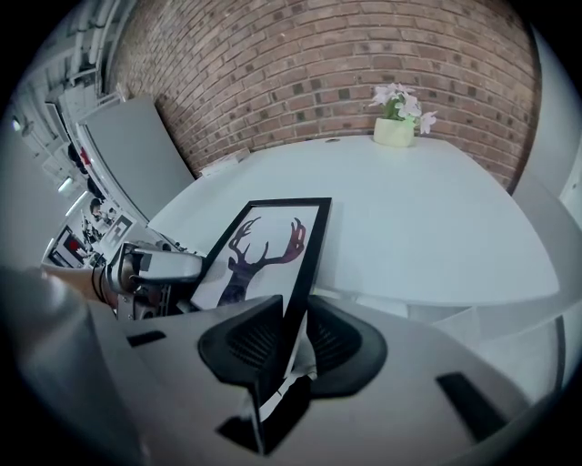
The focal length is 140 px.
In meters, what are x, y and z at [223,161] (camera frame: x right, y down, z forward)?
(-0.372, -0.343, 0.603)

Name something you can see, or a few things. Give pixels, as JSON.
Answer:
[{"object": "brick wall", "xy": [299, 65]}]

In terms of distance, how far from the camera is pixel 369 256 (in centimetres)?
13.7

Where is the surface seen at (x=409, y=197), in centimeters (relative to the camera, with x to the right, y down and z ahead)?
(17.9, -4.9, 17.7)

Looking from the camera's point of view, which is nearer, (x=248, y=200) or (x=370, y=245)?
(x=370, y=245)

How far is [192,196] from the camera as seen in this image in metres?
0.46

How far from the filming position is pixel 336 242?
16.1 centimetres

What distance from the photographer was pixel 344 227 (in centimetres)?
17.2

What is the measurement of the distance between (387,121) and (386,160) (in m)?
0.15

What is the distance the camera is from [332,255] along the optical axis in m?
0.15

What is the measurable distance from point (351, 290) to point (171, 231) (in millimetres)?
454

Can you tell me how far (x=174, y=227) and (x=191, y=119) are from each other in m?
0.84

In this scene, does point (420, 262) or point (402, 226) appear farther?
point (402, 226)

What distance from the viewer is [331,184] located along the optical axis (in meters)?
0.25

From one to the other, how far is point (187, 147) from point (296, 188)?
3.738 feet

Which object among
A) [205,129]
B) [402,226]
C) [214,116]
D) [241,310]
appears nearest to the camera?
[241,310]

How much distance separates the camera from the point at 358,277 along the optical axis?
126 millimetres

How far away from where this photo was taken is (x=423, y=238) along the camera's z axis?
13.0cm
